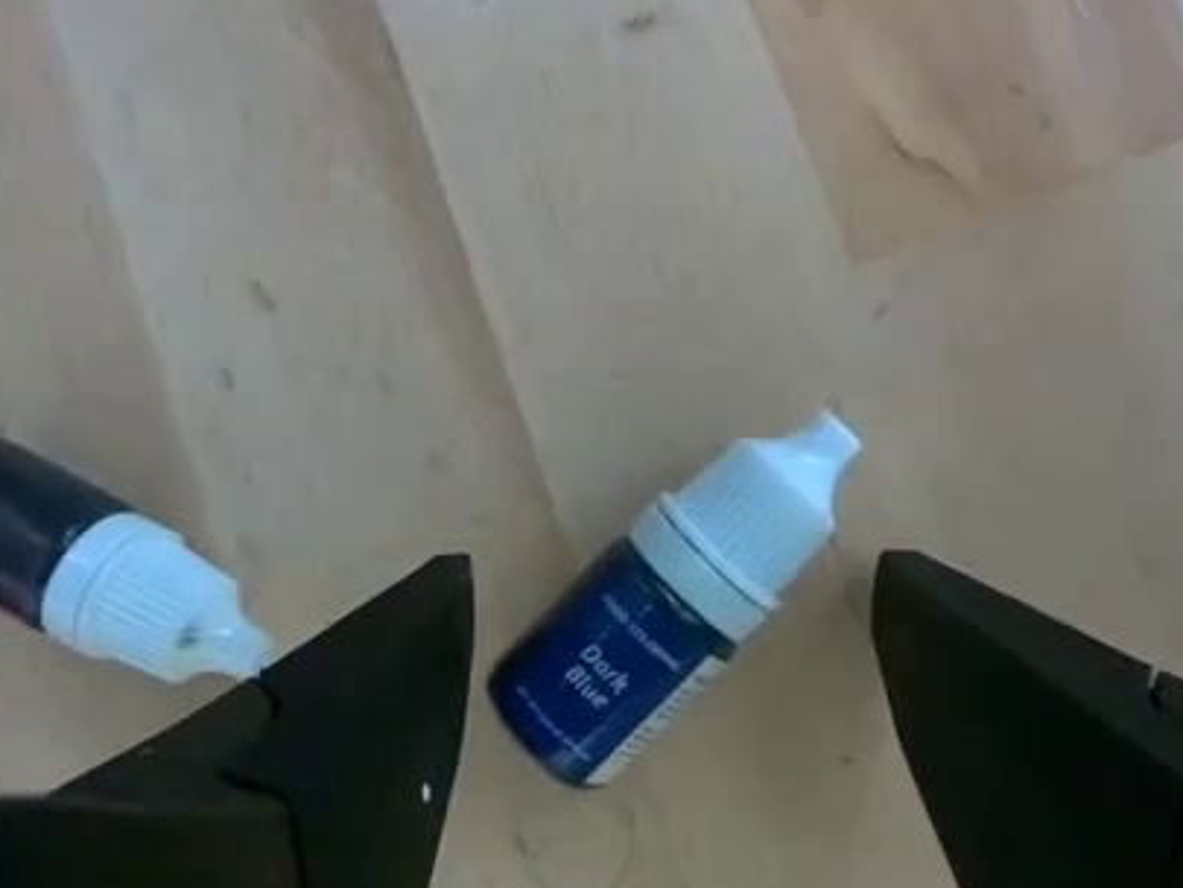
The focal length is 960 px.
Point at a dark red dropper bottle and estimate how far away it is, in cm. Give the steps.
Pixel: (59, 544)
Opposite edges: (50, 633), (121, 504)
Size in pixels = sqrt((121 - 50)^2 + (633 - 504)^2) = 147 px
True size ≈ 1.7 cm
Distance = focal length * true size / size in pixels = 960 * 1.7 / 147 = 11.1 cm
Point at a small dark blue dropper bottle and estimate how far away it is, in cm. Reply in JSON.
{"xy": [655, 620], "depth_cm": 9.9}
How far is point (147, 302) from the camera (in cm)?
13.0
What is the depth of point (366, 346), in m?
0.12
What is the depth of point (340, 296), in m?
0.12
